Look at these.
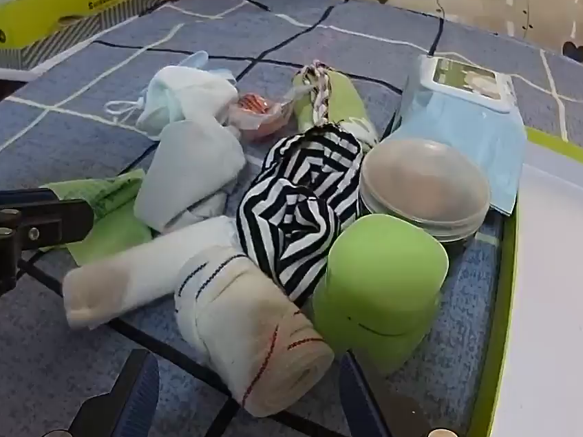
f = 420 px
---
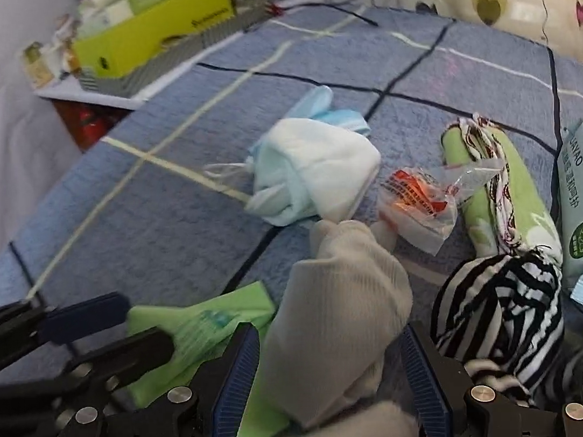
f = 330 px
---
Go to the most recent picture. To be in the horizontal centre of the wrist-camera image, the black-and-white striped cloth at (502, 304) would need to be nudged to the left.
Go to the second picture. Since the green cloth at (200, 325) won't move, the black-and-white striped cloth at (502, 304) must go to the left in the image to meet it.
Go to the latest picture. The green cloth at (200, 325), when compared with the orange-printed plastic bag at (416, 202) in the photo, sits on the left.
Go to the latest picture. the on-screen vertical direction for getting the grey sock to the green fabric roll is up
